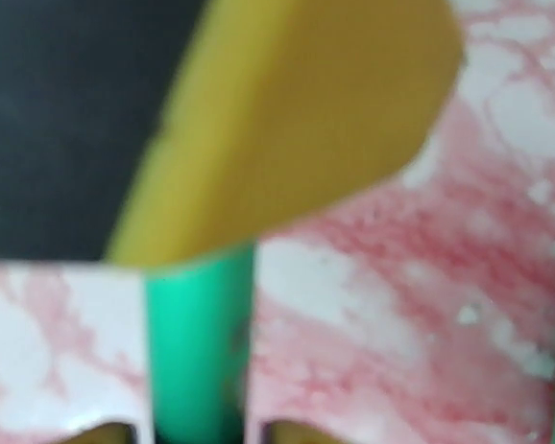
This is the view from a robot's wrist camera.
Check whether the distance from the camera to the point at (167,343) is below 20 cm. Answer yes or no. yes
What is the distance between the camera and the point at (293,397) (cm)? around 20.1 cm
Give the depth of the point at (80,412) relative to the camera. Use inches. around 8.6 in
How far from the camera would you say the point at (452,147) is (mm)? around 204 mm
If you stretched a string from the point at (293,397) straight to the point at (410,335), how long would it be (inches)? around 1.6 in
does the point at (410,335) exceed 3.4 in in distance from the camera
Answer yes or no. yes
